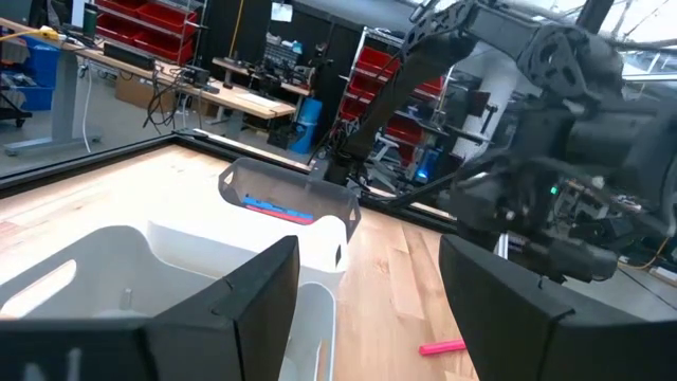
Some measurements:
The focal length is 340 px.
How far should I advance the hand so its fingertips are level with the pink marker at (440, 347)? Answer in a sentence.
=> Only counting the approach direction, the pink marker at (440, 347) is forward of the fingertip plane by 0.21 meters.
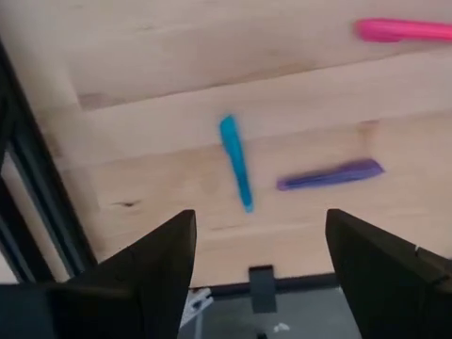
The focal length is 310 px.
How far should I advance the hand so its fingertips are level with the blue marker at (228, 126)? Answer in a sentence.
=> Only counting the approach direction, the blue marker at (228, 126) is forward of the fingertip plane by 0.15 meters.
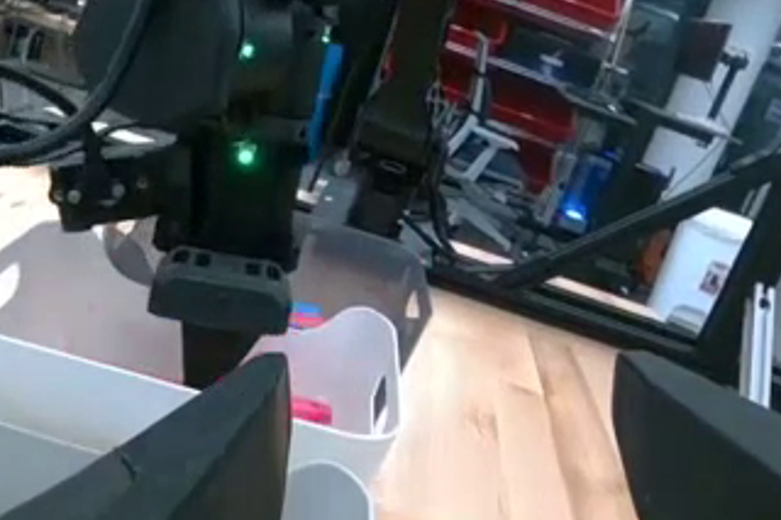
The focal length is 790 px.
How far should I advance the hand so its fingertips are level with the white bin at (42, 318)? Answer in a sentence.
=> Only counting the approach direction, the white bin at (42, 318) is forward of the fingertip plane by 0.27 meters.
